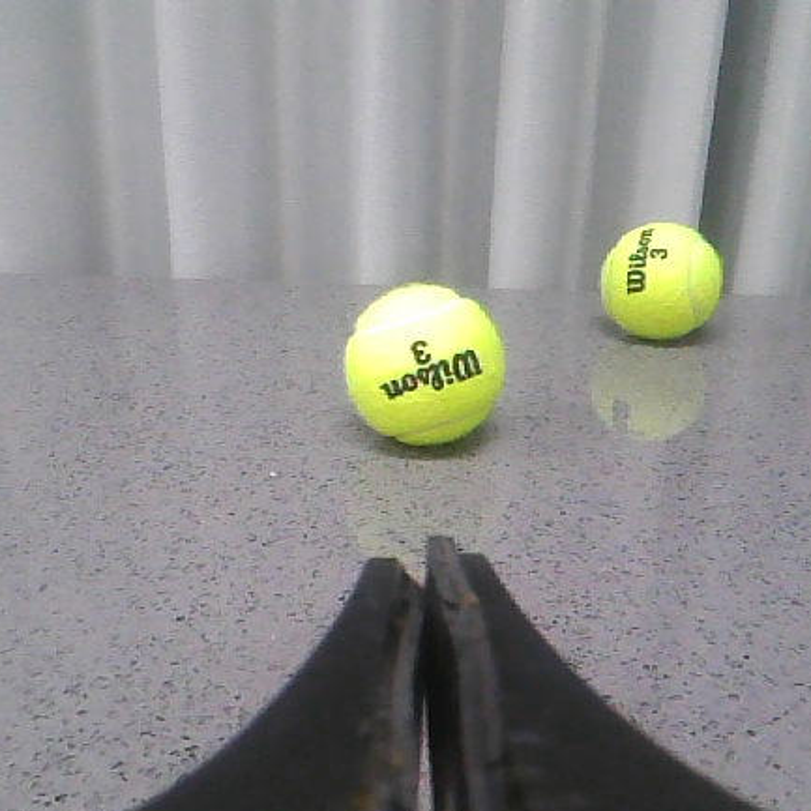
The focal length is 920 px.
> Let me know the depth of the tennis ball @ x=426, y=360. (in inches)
14.3 in
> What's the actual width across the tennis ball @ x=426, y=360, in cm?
6.3 cm
